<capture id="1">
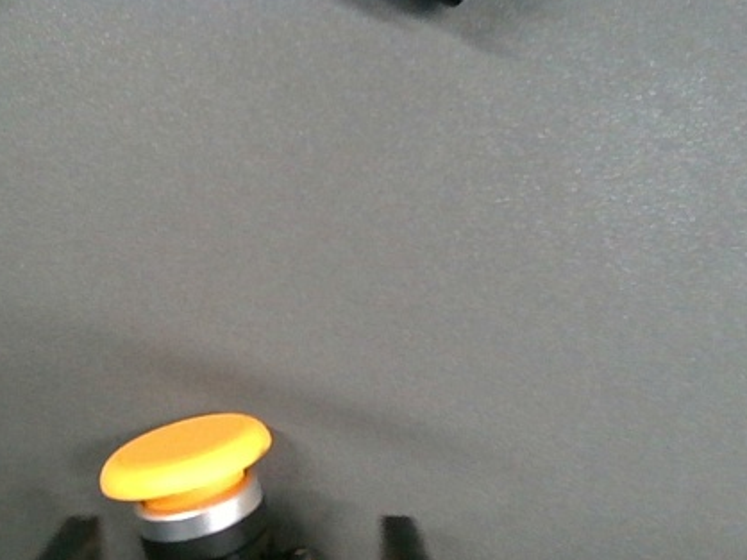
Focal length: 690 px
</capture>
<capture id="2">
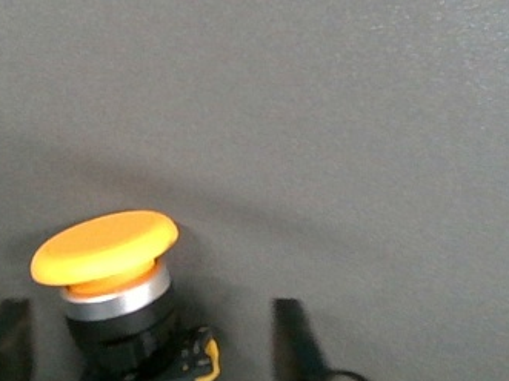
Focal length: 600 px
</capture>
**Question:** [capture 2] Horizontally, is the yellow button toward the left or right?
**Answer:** left

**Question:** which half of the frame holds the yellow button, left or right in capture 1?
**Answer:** left

